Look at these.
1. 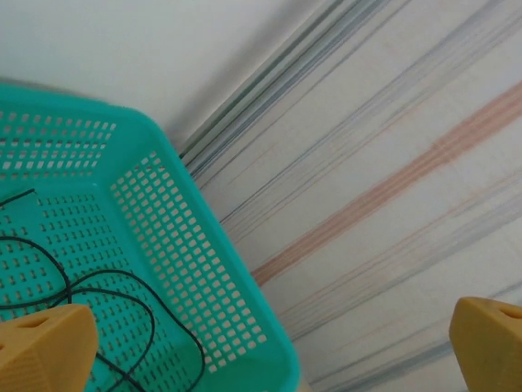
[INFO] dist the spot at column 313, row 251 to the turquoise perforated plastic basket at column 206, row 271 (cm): 22.7
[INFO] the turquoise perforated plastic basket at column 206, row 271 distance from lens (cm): 40.3
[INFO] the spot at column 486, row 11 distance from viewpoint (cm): 43.9
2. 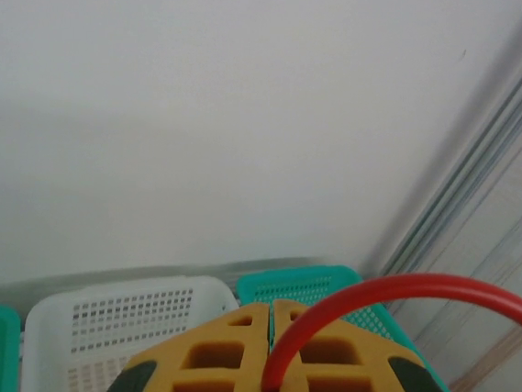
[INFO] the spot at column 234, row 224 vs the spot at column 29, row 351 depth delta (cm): 23.0
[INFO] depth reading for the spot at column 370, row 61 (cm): 52.8
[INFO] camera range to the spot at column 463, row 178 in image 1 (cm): 47.2
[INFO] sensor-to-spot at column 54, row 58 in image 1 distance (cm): 38.6
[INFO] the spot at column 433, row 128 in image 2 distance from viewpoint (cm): 68.5
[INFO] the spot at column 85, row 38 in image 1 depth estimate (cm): 38.7
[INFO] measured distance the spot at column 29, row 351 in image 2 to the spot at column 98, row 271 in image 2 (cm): 18.5
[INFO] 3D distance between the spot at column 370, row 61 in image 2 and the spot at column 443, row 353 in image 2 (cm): 61.8
